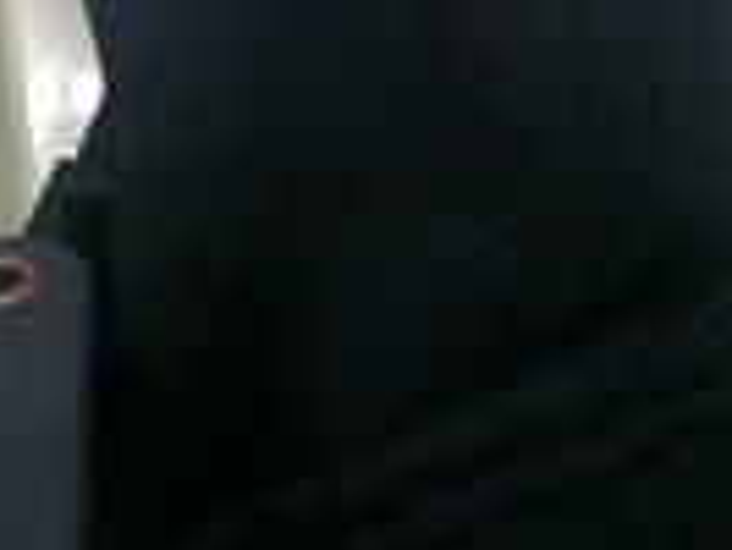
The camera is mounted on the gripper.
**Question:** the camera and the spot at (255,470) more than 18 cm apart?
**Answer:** no

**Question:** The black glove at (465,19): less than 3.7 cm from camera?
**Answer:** no

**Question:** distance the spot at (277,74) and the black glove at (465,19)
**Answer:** about 1.1 cm

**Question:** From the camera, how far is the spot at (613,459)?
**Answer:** about 6.7 cm

